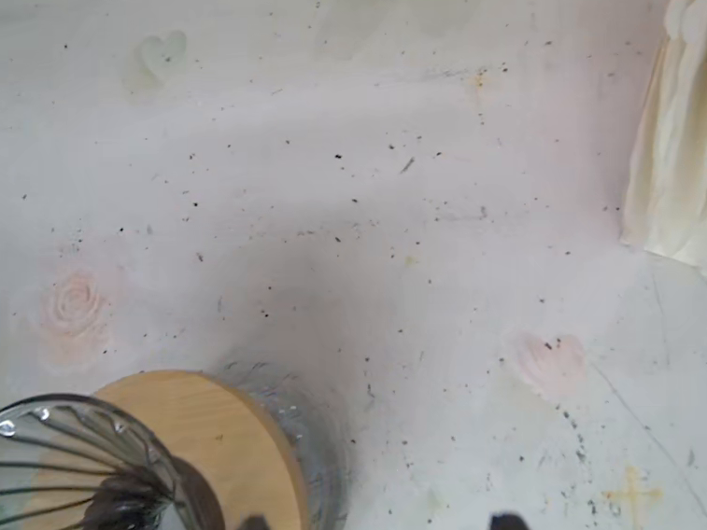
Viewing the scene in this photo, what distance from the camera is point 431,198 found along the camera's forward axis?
34.5 centimetres

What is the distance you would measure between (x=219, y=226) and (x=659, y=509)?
0.884 feet

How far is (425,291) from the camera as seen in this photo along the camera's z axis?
34.0 cm

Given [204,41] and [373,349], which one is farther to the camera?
[204,41]

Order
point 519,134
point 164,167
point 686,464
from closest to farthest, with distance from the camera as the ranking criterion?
point 686,464 < point 519,134 < point 164,167

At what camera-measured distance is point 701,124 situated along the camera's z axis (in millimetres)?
229

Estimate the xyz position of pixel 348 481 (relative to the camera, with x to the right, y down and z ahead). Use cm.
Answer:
(-0.1, 10.3, 34.0)

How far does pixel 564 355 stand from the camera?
1.040ft

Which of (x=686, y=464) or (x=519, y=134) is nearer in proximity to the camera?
(x=686, y=464)

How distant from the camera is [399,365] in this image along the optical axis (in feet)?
1.11

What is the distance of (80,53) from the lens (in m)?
0.43

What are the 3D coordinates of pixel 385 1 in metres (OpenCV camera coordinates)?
(0.020, -0.150, 0.367)

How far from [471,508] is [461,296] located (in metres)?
0.10

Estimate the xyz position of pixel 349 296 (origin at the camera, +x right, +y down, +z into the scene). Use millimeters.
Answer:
(-1, 15, 352)

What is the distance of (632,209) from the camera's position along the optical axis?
284 mm

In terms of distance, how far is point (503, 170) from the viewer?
33.5 cm

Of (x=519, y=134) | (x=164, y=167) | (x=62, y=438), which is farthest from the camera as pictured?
(x=164, y=167)

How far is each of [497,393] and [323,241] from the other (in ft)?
0.40

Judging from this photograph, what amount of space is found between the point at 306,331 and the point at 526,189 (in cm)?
14.0

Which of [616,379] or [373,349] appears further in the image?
[373,349]

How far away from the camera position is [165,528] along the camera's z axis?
274 mm

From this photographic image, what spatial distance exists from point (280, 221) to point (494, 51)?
6.05 inches

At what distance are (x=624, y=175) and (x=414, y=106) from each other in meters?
0.12
